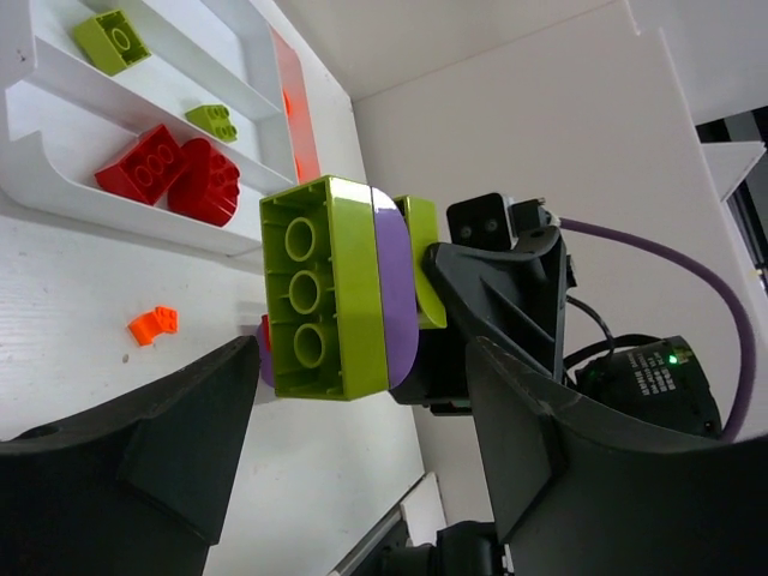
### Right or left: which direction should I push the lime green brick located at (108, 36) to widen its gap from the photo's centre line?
left

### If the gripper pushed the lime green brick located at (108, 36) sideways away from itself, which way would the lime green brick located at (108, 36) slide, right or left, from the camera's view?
left

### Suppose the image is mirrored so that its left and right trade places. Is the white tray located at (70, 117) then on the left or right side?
right

